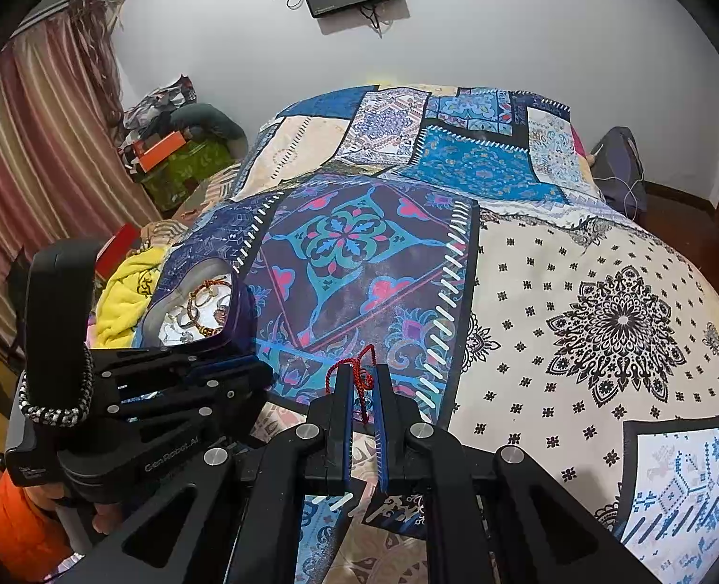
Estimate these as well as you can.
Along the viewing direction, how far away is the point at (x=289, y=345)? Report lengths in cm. Approximately 20.4 centimetres.
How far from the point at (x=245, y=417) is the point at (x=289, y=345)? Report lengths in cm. Close to 6.1 centimetres.
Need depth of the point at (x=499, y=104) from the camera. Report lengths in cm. Looks like 48.8 centimetres.
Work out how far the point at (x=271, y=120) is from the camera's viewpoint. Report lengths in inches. Roughly 25.1 inches.
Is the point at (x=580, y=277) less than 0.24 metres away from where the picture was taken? Yep
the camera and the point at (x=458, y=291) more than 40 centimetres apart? Nope
